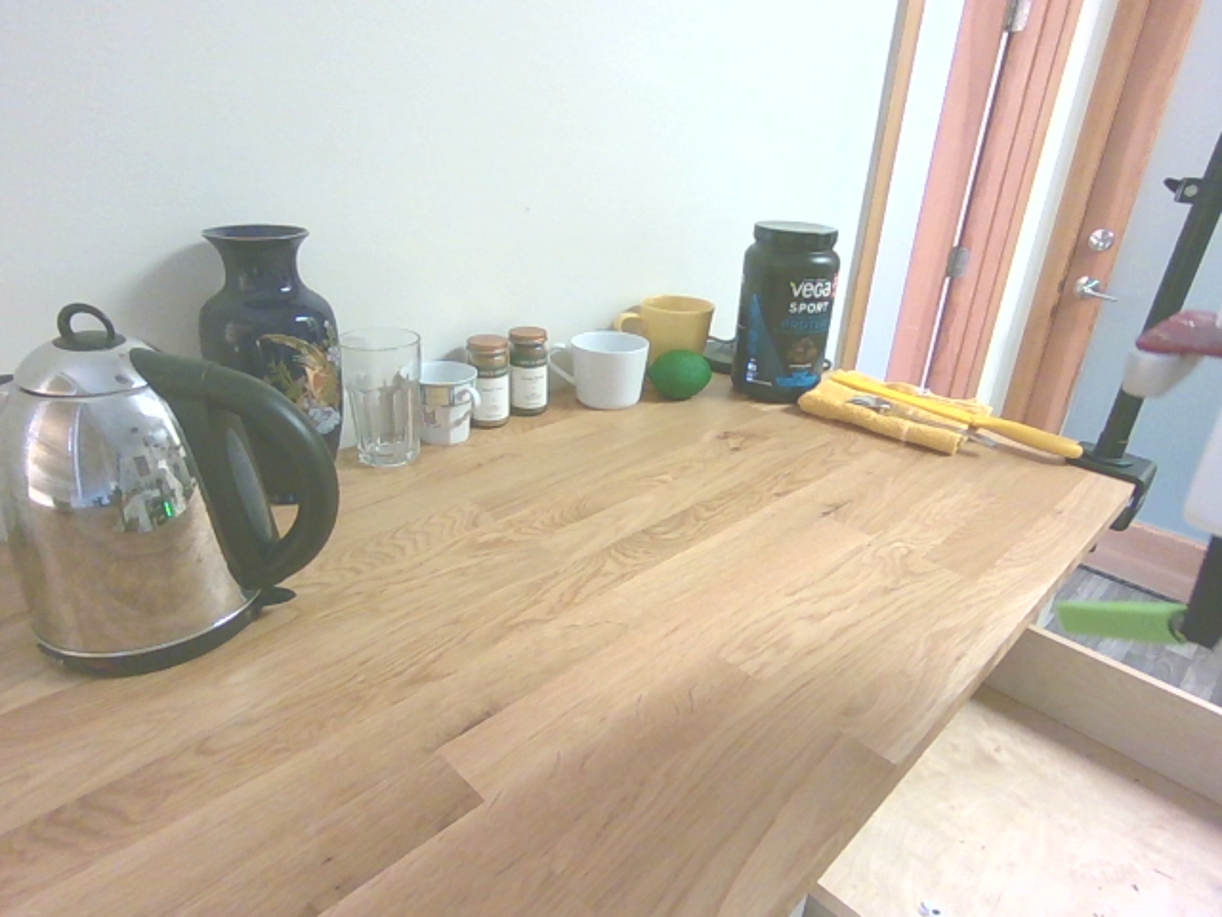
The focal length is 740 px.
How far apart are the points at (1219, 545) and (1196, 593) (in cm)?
3.5
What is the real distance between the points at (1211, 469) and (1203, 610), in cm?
13.5
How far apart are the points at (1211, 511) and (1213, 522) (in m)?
0.006
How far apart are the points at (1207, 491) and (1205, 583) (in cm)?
11.2
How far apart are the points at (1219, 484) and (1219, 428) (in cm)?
2.5
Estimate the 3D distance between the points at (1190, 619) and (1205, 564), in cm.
4.0
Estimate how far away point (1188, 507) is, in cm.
34.7
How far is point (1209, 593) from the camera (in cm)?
41.6
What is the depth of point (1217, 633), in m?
0.422
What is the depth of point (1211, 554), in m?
0.407
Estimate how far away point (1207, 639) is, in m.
0.427
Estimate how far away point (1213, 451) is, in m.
0.335
